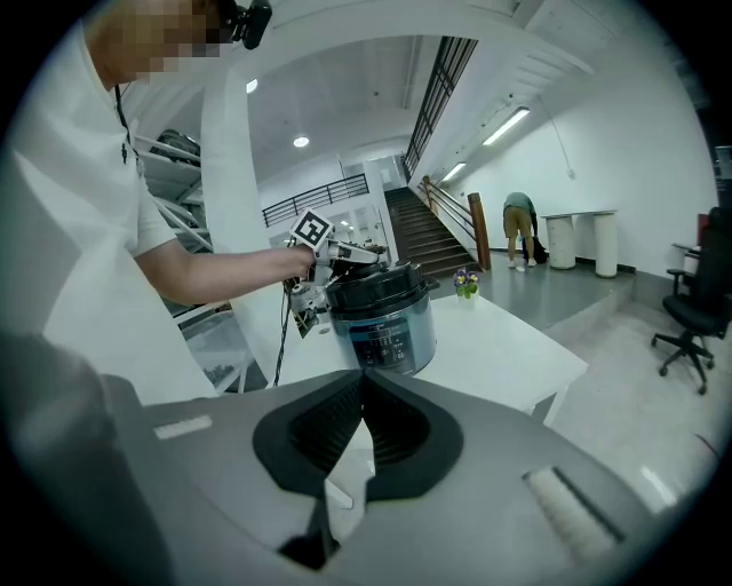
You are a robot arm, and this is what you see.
<question>Point to the cooker. Don't guess: give 'absent' if it isn't shown.</question>
<answer>(384, 322)</answer>
